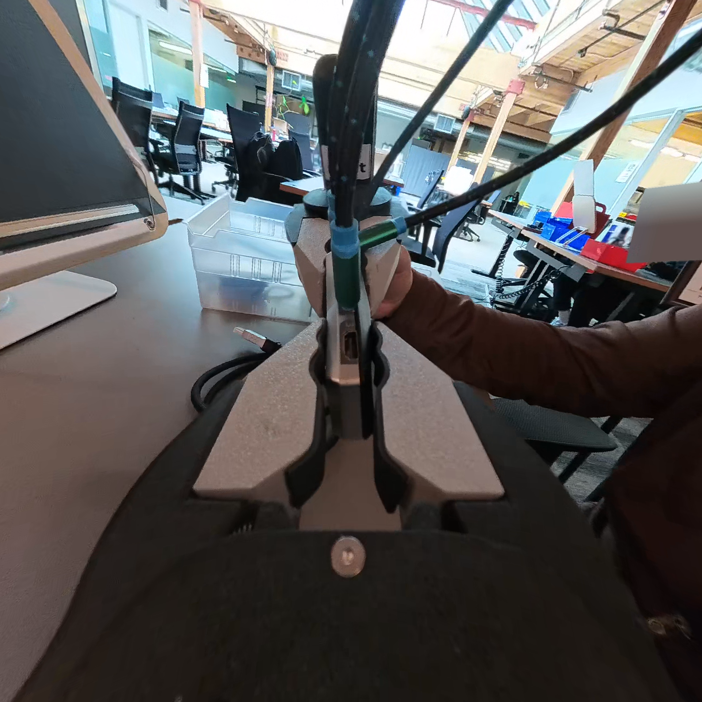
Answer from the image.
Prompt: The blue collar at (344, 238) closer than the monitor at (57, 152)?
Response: Yep

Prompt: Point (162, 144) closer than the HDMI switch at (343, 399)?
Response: Nope

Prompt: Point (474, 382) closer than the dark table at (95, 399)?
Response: Nope

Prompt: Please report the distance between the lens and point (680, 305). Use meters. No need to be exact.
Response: Approx. 0.71 m

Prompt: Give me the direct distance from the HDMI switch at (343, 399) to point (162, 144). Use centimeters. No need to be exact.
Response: Approx. 418 cm

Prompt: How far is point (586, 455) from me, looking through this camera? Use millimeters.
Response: Approx. 1042 mm

